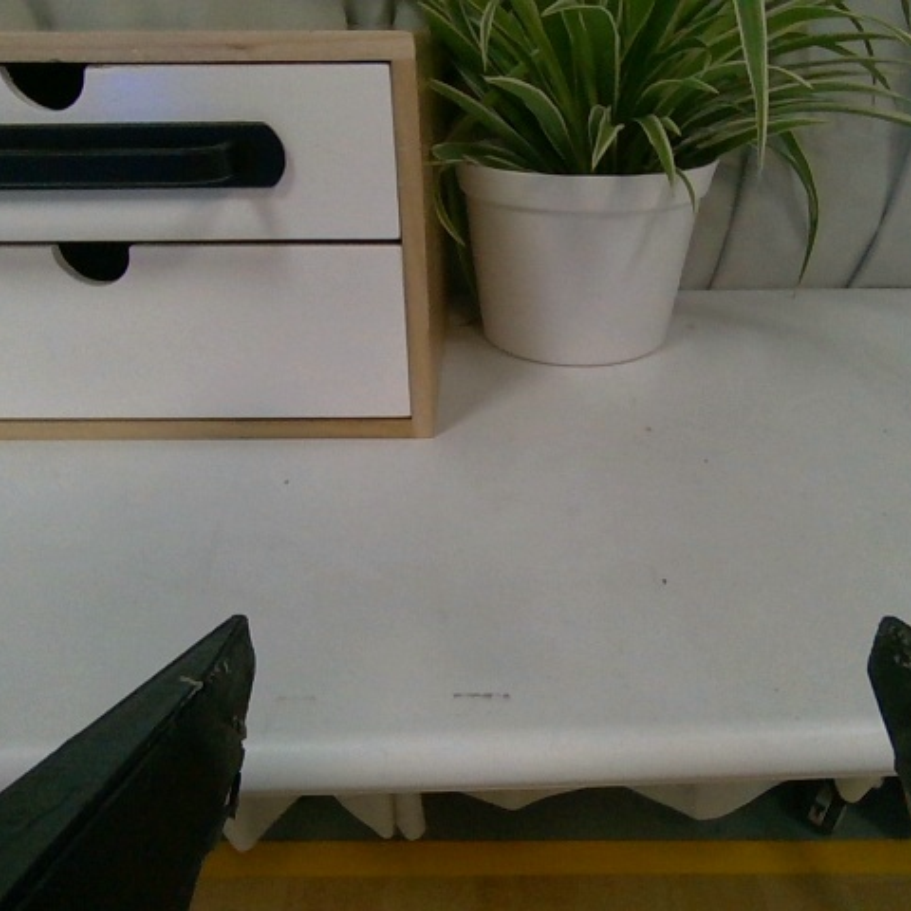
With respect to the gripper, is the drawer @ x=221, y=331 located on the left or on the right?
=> left
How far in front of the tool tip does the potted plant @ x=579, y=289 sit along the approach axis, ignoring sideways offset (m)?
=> ~0.414 meters
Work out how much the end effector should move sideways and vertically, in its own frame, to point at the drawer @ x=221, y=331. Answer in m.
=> left by 0.152 meters, down by 0.072 meters
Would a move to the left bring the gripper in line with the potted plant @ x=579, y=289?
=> no
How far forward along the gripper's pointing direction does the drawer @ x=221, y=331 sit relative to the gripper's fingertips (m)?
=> ~0.314 meters
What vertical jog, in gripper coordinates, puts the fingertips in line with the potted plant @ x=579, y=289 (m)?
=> down by 0.080 meters
